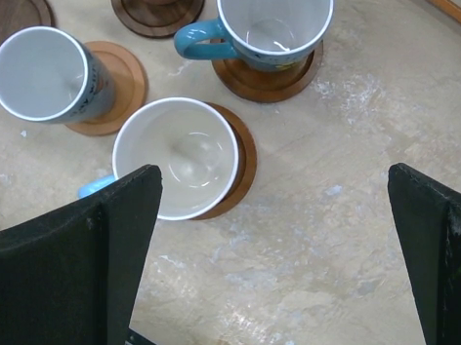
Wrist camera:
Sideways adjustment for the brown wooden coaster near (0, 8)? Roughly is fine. That's 26 centimeters to the left.
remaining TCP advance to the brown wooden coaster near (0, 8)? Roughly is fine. The brown wooden coaster near (0, 8) is 23 centimeters ahead.
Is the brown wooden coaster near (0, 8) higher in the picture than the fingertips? Yes.
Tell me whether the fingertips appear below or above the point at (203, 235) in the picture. In the picture, the fingertips are above the point at (203, 235).
